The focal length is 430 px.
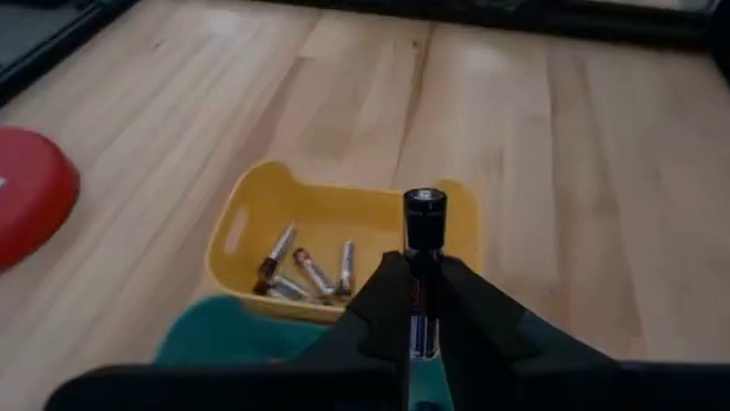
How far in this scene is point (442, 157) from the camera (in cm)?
37.9

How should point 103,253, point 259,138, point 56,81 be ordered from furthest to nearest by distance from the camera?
point 56,81 > point 259,138 > point 103,253

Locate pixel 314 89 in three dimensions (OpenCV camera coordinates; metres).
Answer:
(-0.052, -0.121, 0.445)

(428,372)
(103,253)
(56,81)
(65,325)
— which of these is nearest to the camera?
(428,372)

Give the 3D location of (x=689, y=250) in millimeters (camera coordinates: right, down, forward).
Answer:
(246, 34, 313)

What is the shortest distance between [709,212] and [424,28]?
0.361 metres

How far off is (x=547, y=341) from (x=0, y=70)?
0.559 meters

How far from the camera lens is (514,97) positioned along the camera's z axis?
436 millimetres

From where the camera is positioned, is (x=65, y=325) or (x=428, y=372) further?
(x=65, y=325)

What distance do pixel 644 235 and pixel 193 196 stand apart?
1.174 feet

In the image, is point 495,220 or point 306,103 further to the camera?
point 306,103

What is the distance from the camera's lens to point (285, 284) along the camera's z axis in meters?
0.285

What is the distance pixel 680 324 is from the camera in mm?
276

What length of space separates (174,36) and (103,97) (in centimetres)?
12.6

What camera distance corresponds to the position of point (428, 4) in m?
0.526

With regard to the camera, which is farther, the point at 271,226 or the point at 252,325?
the point at 271,226

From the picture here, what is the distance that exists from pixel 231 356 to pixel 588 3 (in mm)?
562

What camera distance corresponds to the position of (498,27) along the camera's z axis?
523mm

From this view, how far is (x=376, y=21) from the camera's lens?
0.536 meters

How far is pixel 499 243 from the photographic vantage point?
319 millimetres

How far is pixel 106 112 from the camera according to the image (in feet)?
1.378

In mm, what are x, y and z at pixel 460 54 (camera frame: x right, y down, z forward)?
(110, -173, 486)

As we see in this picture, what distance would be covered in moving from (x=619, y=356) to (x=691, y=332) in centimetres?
5.6
